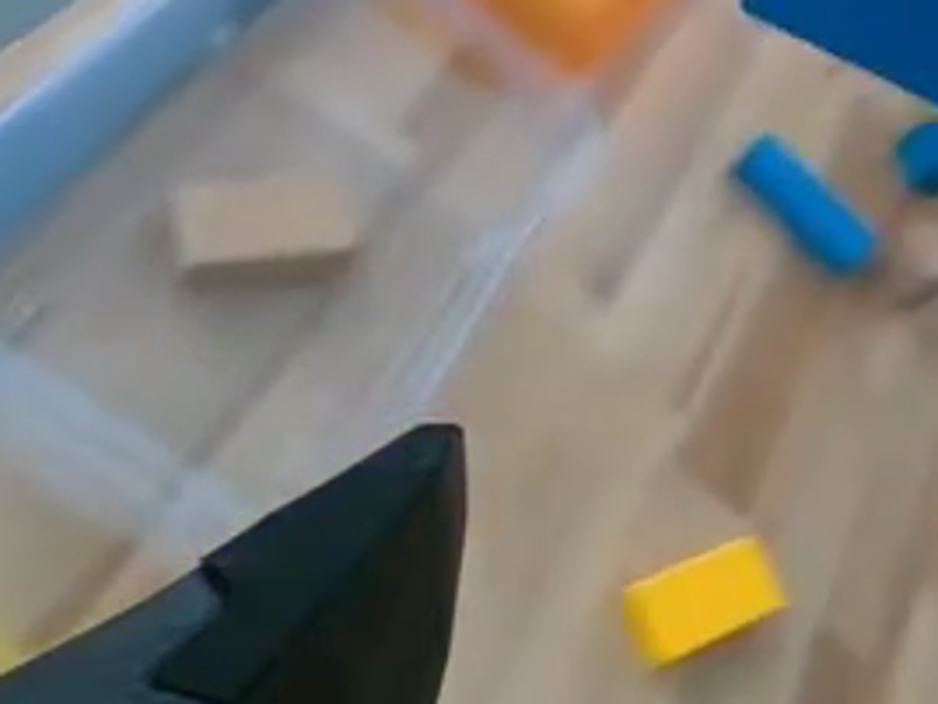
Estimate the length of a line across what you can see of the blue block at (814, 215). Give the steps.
Physical size ≈ 8.0 cm
Edges: (747, 148), (866, 267)
Apparent size = √((866 - 747)² + (267 - 148)²) = 168 px
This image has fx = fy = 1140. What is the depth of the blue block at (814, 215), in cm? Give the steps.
Depth = focal length · physical size / apparent size = 1140 · 8.0 / 168 = 54.3 cm
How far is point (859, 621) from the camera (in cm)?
45.7
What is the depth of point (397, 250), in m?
0.42
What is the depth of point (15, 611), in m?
0.31
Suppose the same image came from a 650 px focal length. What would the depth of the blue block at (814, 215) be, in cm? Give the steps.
Depth = focal length · physical size / apparent size = 650 · 8.0 / 168 = 31.0 cm
